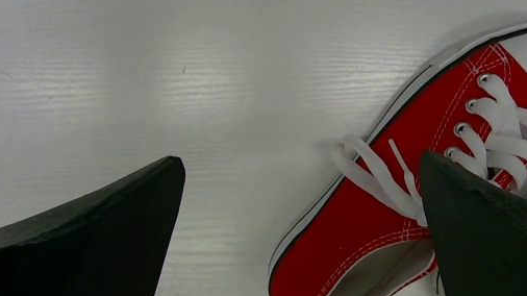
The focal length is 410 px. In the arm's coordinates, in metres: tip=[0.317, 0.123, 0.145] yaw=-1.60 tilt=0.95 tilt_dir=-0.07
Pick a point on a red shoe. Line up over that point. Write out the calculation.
Red shoe: pixel (357, 247)
Going straight down, the gripper lands at: (299, 154)
Offset right in the picture ≈ 0.029 m
Offset up in the picture ≈ -0.047 m
Picture right, in the arm's axes = (cos(yaw), sin(yaw)) = (cos(-1.60), sin(-1.60)) = (-0.029, -1.000)
Picture up, in the arm's axes = (-sin(yaw), cos(yaw)) = (1.000, -0.029)
Move = offset right · picture right + offset up · picture up = 0.029 · (-0.029, -1.000) + (-0.047) · (1.000, -0.029) = (-0.048, -0.028) m
Goal = tip + move = (0.317, 0.123) + (-0.048, -0.028) = (0.269, 0.095) m
Distance to move = √((-0.048)² + (-0.028)²) = 0.056 m
Lined up before the move (within 0.02 m)? 0.056 ≥ 0.02, so no
